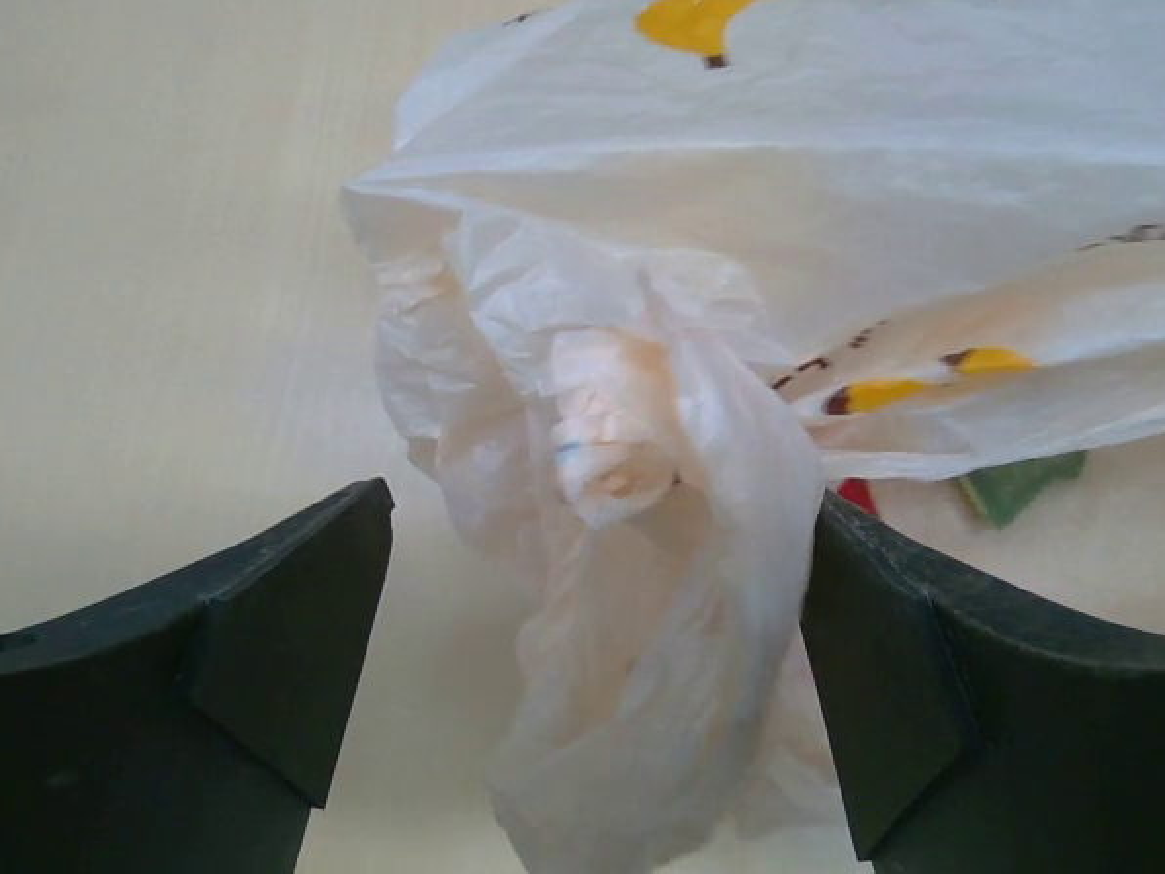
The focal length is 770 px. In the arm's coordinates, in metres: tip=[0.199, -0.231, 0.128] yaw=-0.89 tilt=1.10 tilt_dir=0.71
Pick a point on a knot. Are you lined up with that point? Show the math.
Knot: at (614, 435)
Spot straight below the gripper: (585, 499)
Offset right in the image ≈ 0.007 m
Offset up in the image ≈ 0.006 m
Image right, in the arm's axes = (cos(yaw), sin(yaw)) = (cos(-0.89), sin(-0.89)) = (0.629, -0.777)
Image up, in the arm's axes = (-sin(yaw), cos(yaw)) = (0.777, 0.629)
Move = offset right × image right + offset up × image up = 0.007 × (0.629, -0.777) + 0.006 × (0.777, 0.629) = (0.009, -0.002) m
New position = tip + move = (0.199, -0.231) + (0.009, -0.002) = (0.208, -0.233) m
Length of the move = √(0.009² + (-0.002)²) = 0.009 m
Lined up (within 0.02 m)? 0.009 < 0.02, so yes
